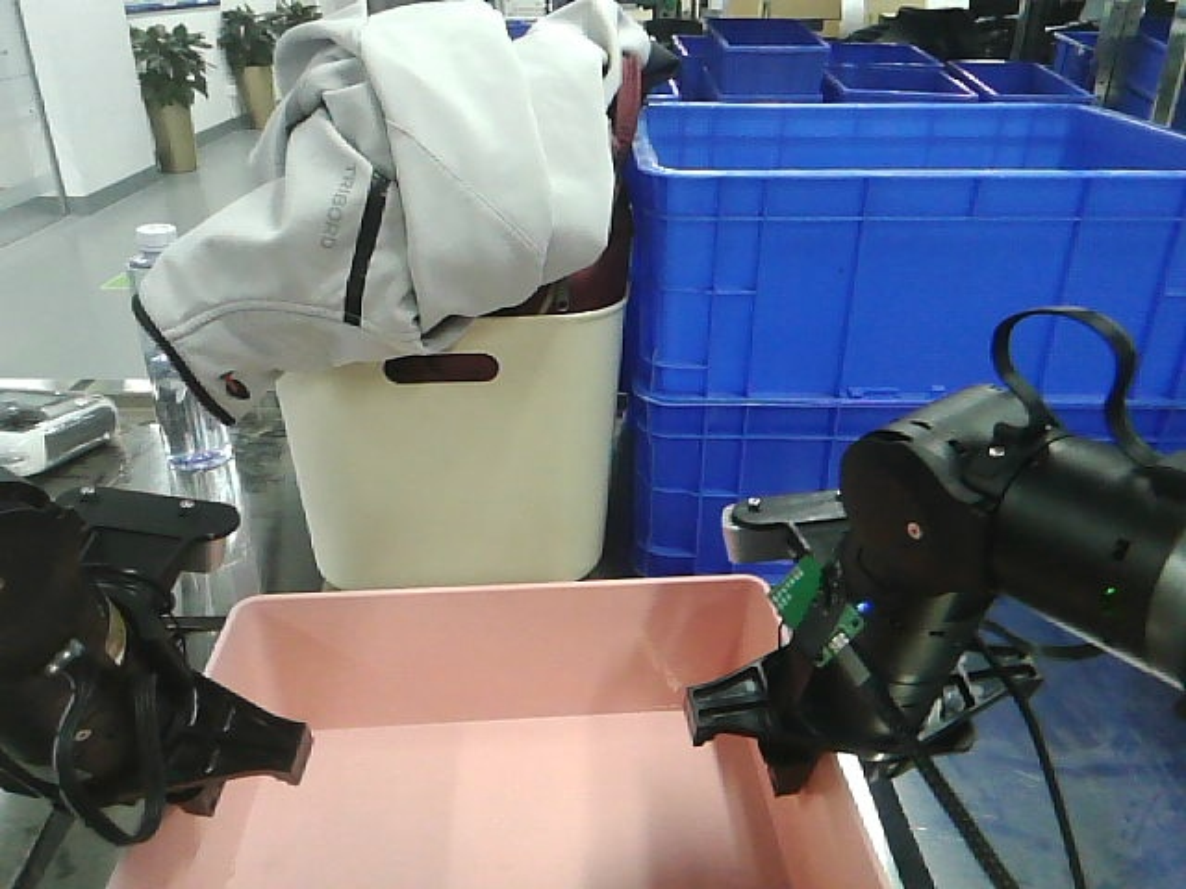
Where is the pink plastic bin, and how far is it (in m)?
(462, 734), 0.584 m
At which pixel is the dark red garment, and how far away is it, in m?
(603, 287), 0.638 m
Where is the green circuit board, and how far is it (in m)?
(801, 586), 0.378 m
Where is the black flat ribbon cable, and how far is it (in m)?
(1118, 391), 0.642 m
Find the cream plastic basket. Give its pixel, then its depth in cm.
(480, 456), 65.0 cm
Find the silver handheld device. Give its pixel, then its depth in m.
(39, 428), 0.849 m
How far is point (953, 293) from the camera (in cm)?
61.8
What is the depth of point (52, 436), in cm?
85.0
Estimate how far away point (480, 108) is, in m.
0.519
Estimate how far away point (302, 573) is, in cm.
74.6
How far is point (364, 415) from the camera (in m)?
0.626
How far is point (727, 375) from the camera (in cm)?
64.2
